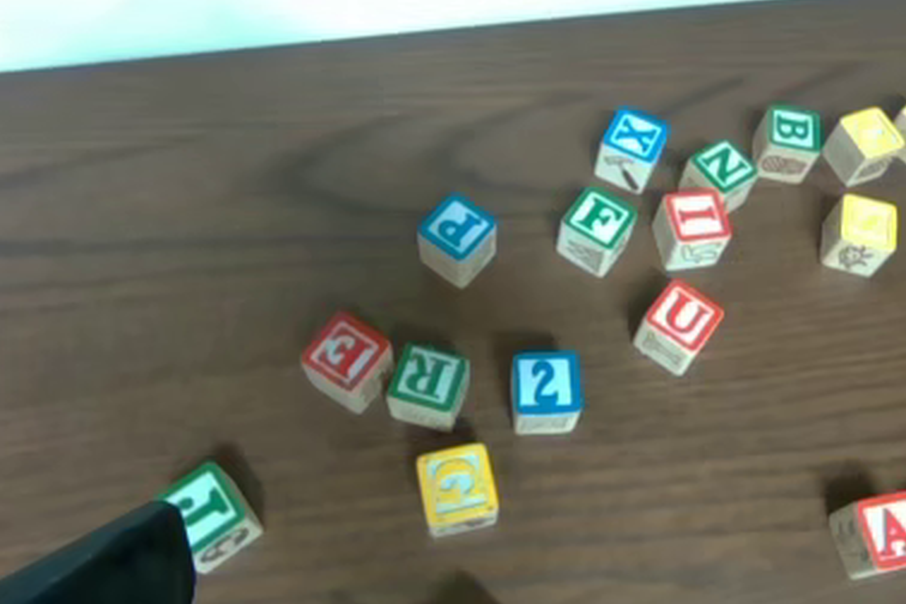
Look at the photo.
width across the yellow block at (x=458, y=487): 1.1 in
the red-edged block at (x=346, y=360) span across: 1.4 in
